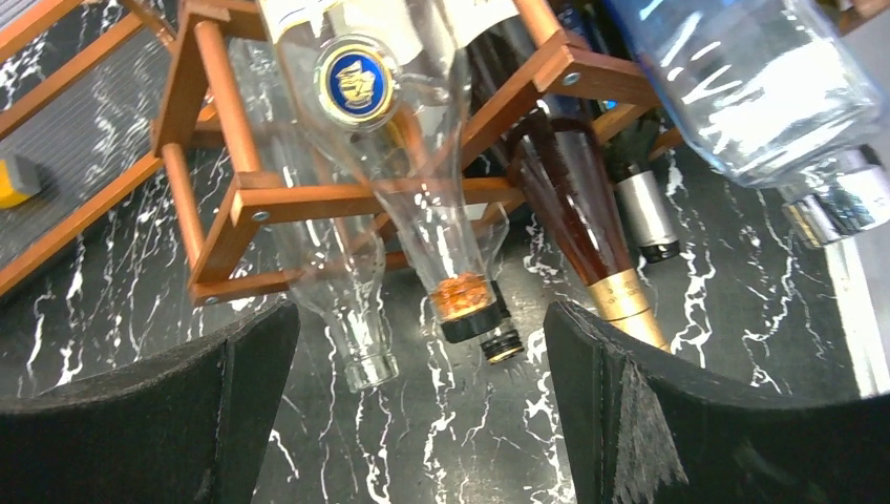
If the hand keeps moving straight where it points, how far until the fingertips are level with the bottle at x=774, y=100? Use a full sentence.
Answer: To be level with the bottle at x=774, y=100, the gripper must still advance 77 mm.
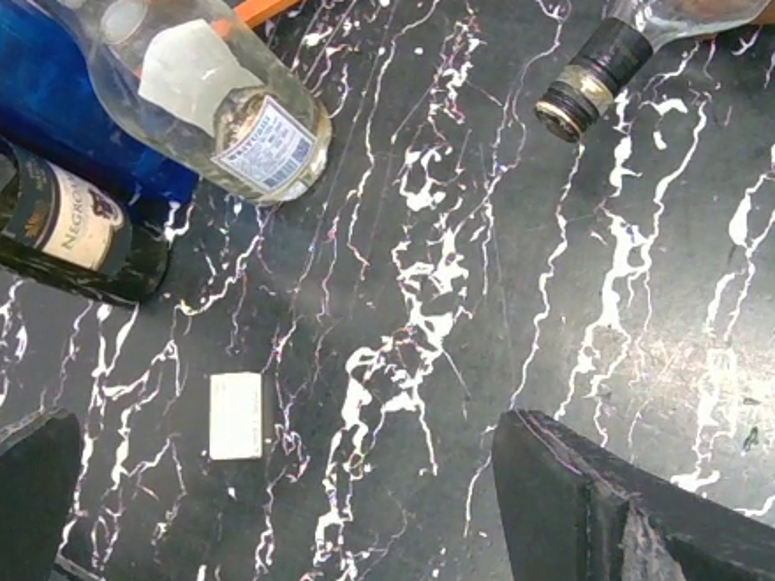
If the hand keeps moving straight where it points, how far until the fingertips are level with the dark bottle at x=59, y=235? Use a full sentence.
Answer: To be level with the dark bottle at x=59, y=235, the gripper must still advance 260 mm.
